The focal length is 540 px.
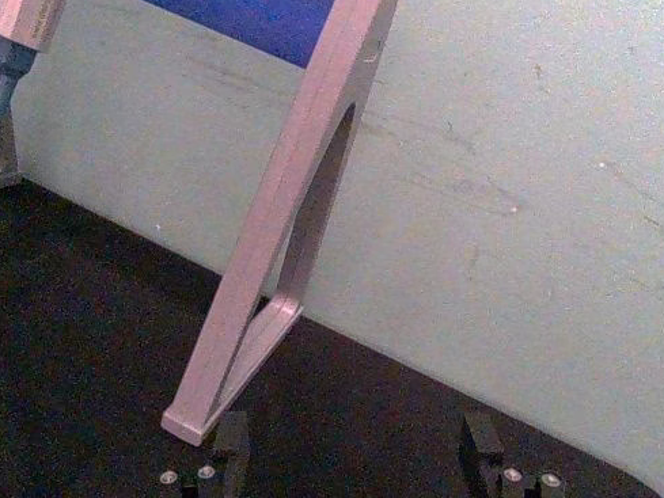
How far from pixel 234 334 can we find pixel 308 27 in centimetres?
15.7

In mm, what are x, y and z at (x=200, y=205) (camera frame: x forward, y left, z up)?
(454, 111, 37)

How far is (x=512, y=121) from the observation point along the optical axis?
0.364 metres

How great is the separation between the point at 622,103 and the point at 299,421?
0.291 meters

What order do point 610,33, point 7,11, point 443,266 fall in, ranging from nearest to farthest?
1. point 7,11
2. point 610,33
3. point 443,266

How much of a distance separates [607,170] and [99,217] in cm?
40.7

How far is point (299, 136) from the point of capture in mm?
259

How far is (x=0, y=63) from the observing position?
270 mm

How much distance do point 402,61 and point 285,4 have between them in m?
0.132

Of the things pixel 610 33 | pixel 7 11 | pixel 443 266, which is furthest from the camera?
pixel 443 266

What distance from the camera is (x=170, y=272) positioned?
1.440 ft

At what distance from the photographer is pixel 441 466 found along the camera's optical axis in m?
0.350

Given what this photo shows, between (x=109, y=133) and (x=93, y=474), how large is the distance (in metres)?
0.296

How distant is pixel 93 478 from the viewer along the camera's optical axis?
0.256 metres

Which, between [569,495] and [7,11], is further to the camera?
[569,495]

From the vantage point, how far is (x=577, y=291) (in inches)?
15.30

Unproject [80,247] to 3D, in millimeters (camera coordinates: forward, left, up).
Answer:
(422, 199, 1)

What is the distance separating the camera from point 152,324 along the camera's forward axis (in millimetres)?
372

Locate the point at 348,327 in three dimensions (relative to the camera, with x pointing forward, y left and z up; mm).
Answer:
(446, -14, -66)

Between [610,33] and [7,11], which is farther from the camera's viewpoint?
[610,33]

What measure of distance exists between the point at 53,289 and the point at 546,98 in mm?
358

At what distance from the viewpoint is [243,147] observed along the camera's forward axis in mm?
426

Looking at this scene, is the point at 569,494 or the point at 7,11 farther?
the point at 569,494
